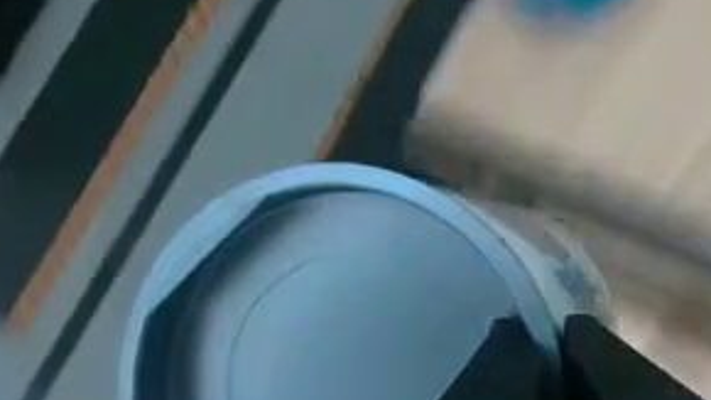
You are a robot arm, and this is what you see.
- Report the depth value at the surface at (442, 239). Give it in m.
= 0.11
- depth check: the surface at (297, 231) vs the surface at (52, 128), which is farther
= surface at (52, 128)
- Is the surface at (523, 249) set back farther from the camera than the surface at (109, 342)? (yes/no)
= No.
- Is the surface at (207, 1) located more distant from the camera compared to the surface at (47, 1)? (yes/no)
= No.
